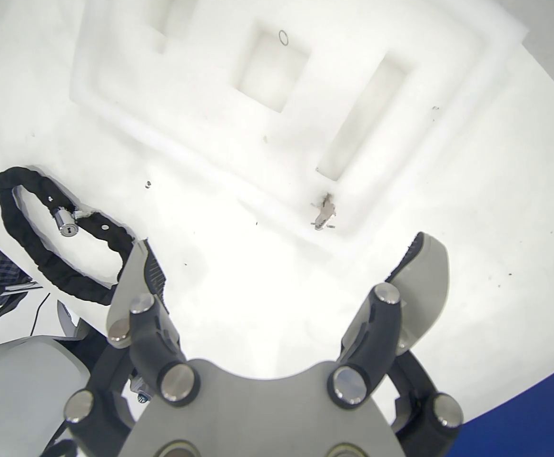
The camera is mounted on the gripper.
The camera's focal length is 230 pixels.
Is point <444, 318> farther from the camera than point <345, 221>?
Yes
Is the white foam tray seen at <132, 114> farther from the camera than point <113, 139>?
No
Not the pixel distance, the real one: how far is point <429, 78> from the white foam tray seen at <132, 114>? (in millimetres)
243
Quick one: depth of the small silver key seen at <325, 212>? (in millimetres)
200
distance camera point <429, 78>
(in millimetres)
156
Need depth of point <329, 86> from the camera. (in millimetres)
171
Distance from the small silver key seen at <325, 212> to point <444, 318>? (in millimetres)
197
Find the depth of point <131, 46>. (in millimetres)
179
